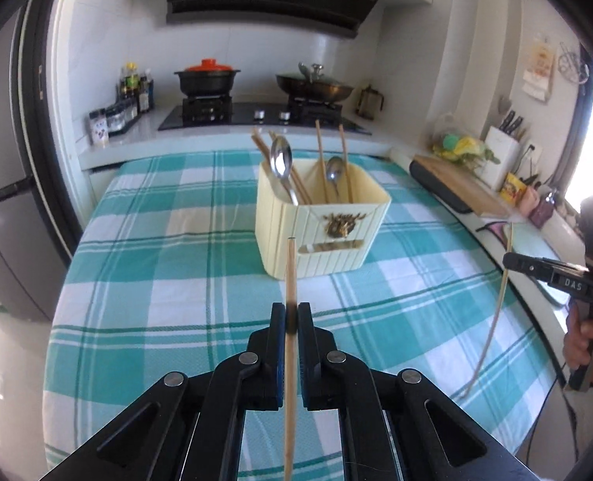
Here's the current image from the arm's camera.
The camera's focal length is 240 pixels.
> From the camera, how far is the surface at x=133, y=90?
68.8 centimeters
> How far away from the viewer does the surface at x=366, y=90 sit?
104.4 centimeters
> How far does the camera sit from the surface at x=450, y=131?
77.6 centimeters
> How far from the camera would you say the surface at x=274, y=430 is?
18.3 centimeters
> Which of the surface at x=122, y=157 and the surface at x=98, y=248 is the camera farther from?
the surface at x=122, y=157
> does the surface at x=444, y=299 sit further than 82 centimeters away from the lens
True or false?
false
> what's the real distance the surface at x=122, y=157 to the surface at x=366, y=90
113.8 centimeters
